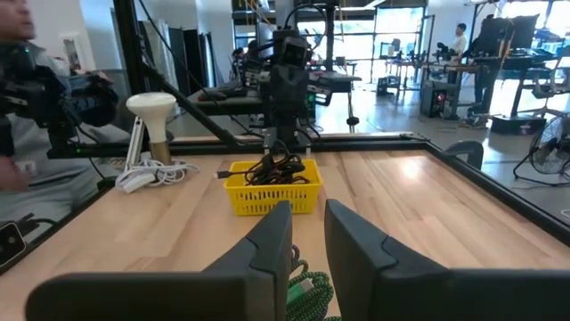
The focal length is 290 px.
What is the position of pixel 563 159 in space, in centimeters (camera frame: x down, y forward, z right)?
(-2.7, 246.1, 240.6)

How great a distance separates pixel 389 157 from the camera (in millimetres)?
708

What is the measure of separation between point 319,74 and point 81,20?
5.400m

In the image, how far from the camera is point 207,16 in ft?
16.463

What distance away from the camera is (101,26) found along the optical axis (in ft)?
15.495

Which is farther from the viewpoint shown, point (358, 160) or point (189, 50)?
point (189, 50)

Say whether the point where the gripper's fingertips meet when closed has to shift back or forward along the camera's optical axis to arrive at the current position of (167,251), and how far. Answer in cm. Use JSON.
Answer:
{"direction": "forward", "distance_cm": 27.9}

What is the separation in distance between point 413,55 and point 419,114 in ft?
3.236

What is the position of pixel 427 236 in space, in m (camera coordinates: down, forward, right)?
(0.105, 0.405, 0.204)

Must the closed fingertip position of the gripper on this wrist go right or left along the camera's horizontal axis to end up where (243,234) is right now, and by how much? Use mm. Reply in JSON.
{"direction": "left", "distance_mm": 67}

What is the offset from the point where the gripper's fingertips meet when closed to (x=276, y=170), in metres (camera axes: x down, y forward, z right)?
(-0.005, 0.363, -0.021)

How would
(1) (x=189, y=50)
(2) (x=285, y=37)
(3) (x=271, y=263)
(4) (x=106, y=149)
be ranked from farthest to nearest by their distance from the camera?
(1) (x=189, y=50) → (4) (x=106, y=149) → (2) (x=285, y=37) → (3) (x=271, y=263)

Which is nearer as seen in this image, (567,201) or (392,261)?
(392,261)

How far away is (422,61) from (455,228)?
5.028 m

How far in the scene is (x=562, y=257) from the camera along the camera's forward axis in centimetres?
35.8

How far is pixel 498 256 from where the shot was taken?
361 millimetres

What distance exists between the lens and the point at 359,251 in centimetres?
7.0

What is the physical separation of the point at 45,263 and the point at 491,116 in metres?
4.941

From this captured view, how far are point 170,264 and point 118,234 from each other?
0.405ft

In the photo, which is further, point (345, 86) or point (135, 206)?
point (345, 86)

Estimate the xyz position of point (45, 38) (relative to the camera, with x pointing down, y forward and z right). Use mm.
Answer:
(-1890, 4395, -3625)

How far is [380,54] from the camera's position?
4.666 m

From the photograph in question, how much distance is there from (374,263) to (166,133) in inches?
25.64

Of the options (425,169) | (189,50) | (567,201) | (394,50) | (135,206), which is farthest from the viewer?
(189,50)

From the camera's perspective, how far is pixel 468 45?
4.075 m

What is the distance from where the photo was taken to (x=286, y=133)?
744 mm

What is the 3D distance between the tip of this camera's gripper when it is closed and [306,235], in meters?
0.317
